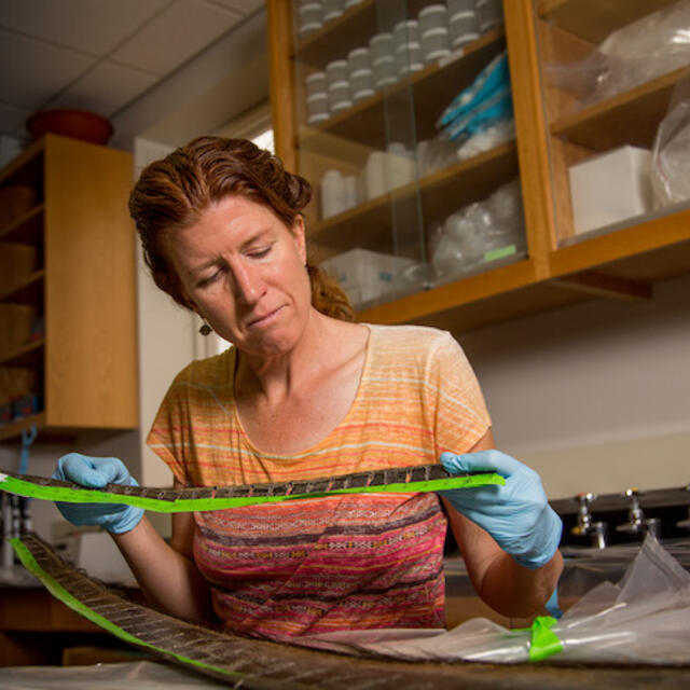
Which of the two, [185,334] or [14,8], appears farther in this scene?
[185,334]

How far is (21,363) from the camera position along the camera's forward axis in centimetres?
337

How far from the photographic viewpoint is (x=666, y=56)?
146 cm

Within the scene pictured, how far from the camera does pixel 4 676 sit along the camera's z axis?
25.4 inches

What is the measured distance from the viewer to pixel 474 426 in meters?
0.97

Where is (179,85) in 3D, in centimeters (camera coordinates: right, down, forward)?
(-65, -102, 309)

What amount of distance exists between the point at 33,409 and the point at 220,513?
2.37 m

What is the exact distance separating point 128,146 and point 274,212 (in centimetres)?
261

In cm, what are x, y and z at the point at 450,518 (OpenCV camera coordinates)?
(13, 22, 101)

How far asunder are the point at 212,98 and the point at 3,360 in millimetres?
1396

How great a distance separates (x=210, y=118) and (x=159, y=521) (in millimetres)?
1592

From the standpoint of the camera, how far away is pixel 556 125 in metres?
1.59

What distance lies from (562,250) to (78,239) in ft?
7.40

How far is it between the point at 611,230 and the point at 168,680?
1170 millimetres

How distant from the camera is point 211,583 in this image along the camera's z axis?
109 cm

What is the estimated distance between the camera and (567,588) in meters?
1.26

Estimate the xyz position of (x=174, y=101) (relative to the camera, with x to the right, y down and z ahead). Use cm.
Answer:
(-68, -96, 311)

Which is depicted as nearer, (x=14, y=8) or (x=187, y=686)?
(x=187, y=686)

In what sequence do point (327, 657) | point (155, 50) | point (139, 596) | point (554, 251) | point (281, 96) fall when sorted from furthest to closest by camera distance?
1. point (155, 50)
2. point (281, 96)
3. point (554, 251)
4. point (139, 596)
5. point (327, 657)

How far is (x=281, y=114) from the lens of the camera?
7.40 ft

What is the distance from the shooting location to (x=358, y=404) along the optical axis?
3.45ft

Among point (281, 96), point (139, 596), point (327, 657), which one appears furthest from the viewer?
point (281, 96)

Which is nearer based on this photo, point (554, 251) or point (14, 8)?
point (554, 251)
